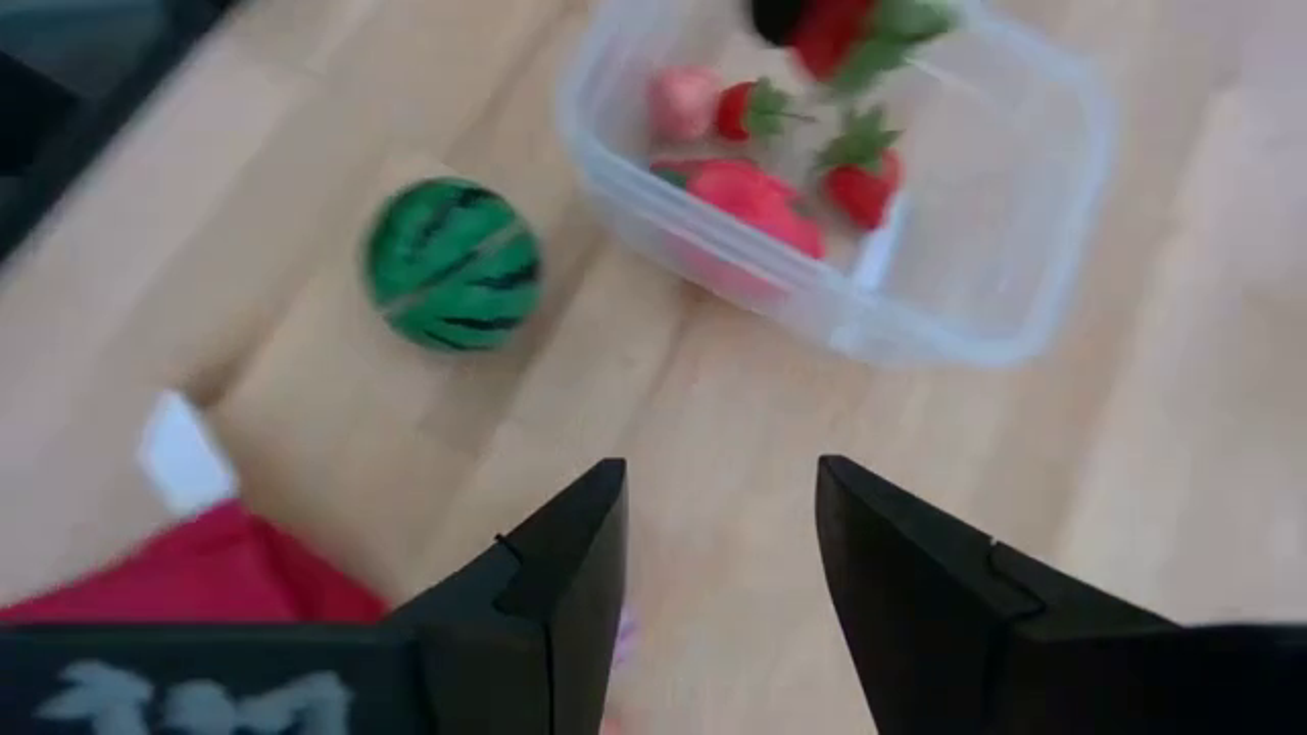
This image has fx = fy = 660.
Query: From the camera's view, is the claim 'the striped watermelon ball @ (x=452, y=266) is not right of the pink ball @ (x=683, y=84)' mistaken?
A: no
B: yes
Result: A
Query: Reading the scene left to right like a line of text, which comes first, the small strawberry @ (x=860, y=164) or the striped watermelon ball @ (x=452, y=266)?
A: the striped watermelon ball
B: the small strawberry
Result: A
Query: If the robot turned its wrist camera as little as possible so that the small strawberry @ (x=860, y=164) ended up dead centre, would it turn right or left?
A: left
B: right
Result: B
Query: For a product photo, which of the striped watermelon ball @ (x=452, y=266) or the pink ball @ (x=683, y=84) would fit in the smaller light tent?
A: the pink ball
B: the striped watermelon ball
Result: A
